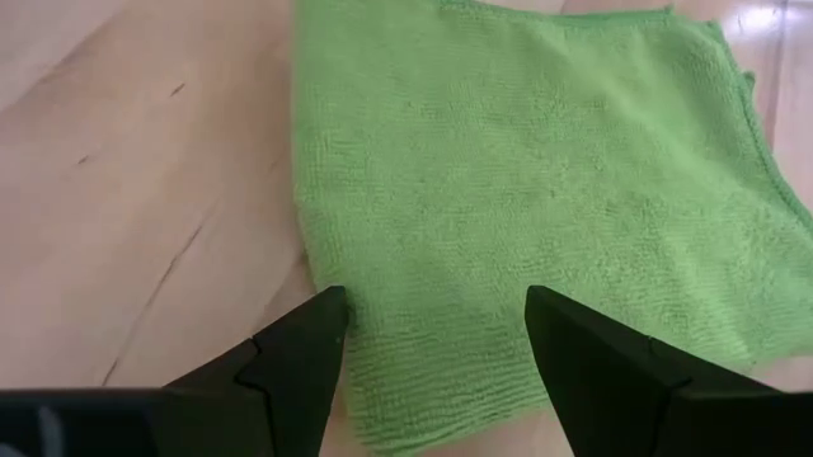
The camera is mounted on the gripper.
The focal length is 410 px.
What's the straight-line gap from fingertip to the green towel near x=531, y=150, in cm? -> Around 7.5 cm
